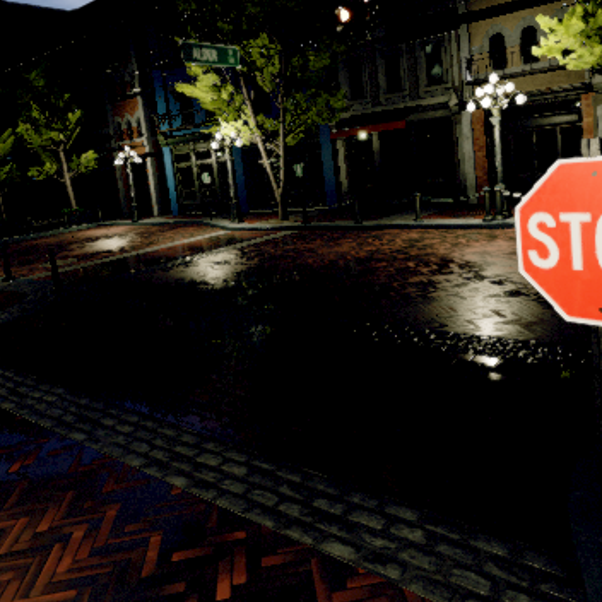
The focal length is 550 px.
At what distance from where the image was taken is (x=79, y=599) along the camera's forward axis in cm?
329

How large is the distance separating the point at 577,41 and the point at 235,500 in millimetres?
12148

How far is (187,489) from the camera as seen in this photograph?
13.6 feet

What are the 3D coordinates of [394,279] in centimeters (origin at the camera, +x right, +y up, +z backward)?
(164, 44, -957)

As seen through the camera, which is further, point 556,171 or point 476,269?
point 476,269

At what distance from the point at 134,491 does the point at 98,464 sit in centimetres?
61

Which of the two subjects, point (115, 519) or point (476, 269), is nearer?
point (115, 519)

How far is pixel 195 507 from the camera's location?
3.96 m

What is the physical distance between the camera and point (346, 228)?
16238 mm

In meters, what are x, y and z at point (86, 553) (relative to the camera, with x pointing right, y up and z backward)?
(-1.32, -1.51, -3.64)

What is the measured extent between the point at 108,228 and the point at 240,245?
13332 mm

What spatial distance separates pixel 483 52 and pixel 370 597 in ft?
58.3

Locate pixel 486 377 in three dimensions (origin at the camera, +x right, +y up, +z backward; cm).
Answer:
(177, -68, -535)

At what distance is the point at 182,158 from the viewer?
27.0 metres

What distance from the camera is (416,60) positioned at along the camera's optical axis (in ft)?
59.9

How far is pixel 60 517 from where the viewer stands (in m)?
4.04

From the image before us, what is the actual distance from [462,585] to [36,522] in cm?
281

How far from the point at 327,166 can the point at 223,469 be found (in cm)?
1828

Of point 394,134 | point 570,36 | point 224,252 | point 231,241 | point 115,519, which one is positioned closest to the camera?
point 115,519

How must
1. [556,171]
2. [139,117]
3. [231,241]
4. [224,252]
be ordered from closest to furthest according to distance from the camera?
[556,171] < [224,252] < [231,241] < [139,117]

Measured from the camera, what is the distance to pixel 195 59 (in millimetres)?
11307

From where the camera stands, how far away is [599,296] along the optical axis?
1.45 meters
